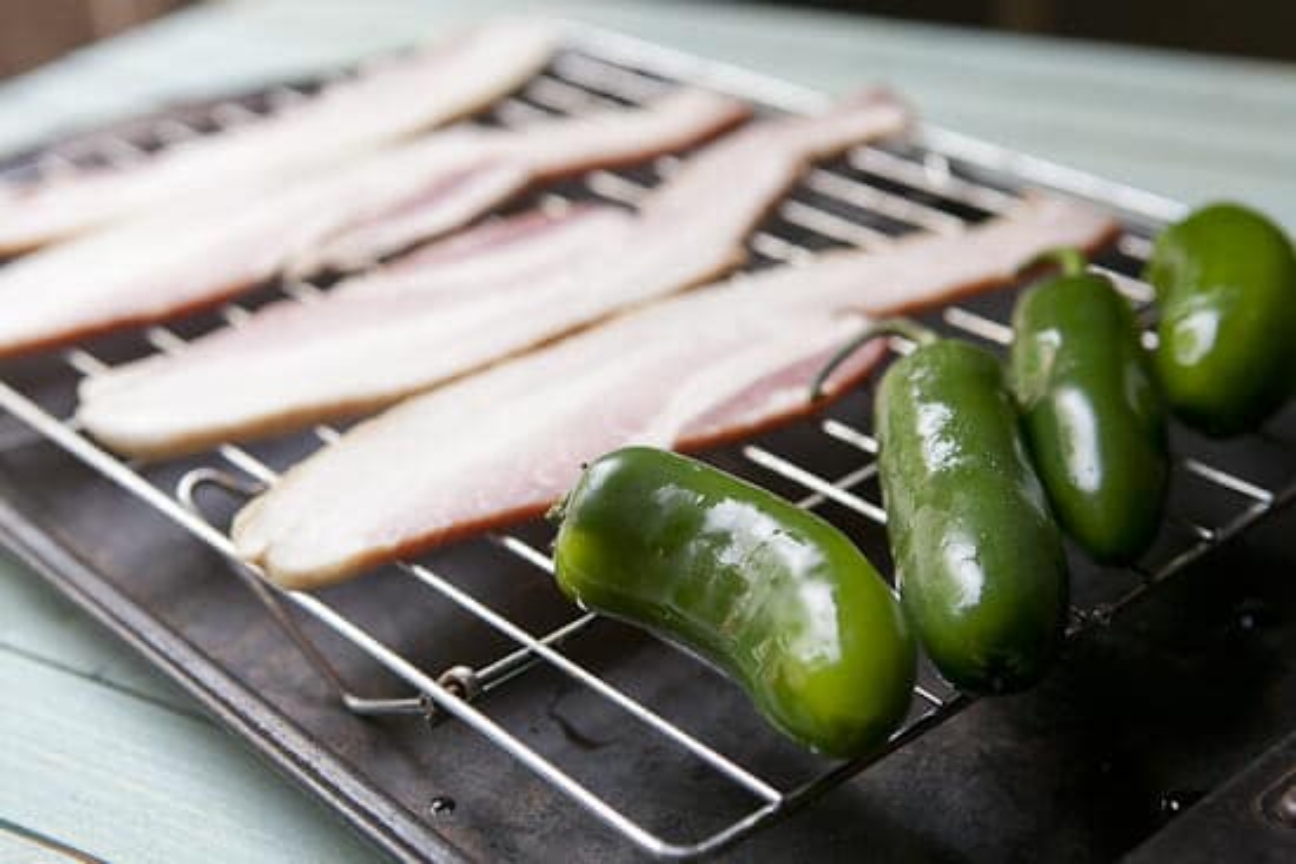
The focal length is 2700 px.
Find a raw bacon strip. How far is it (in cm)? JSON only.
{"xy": [616, 399], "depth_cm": 56.8}
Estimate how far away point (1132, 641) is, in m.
0.510
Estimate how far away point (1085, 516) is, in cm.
49.7
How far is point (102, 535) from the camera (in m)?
0.562
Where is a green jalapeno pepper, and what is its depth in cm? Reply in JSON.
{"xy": [967, 516], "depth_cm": 46.9}
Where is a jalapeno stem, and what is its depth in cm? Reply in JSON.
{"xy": [865, 340], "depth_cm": 54.5}
